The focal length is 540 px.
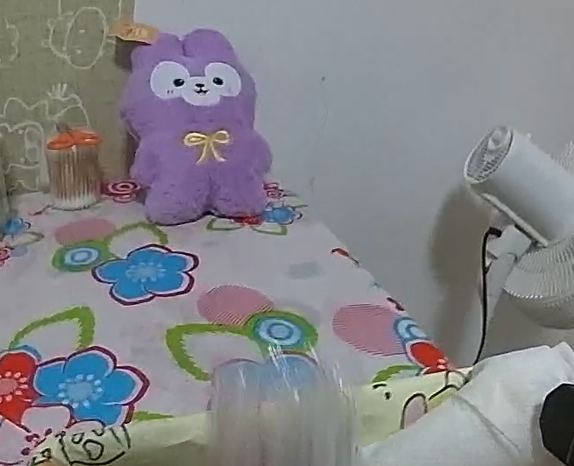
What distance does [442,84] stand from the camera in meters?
0.71

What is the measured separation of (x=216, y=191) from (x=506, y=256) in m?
0.40

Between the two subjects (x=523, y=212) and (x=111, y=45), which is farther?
(x=523, y=212)

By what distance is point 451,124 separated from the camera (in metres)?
0.74

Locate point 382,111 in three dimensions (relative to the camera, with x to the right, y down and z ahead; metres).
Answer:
(0.125, -0.164, 0.700)

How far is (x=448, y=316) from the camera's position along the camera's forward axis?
0.91 metres

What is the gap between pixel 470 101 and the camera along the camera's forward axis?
73.9cm

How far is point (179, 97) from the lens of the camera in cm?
50.3

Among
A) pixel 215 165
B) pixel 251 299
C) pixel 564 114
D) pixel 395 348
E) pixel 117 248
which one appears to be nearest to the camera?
pixel 395 348

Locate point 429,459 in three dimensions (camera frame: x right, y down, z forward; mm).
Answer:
(41, 62, 139)

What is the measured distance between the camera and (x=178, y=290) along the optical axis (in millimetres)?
392

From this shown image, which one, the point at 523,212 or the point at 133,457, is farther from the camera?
the point at 523,212

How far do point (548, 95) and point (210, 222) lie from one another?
0.60 metres

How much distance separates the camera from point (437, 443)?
140mm

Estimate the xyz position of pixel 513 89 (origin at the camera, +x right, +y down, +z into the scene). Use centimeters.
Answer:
(33.8, -23.1, 75.4)

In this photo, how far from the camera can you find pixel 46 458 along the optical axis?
0.12 meters

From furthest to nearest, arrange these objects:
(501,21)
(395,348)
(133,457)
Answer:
1. (501,21)
2. (395,348)
3. (133,457)

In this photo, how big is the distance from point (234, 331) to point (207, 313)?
0.03 metres

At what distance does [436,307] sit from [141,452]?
2.663 feet

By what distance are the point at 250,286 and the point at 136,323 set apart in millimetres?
93

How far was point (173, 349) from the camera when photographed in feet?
1.07

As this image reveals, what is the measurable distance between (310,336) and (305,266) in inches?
3.82

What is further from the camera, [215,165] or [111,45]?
[111,45]
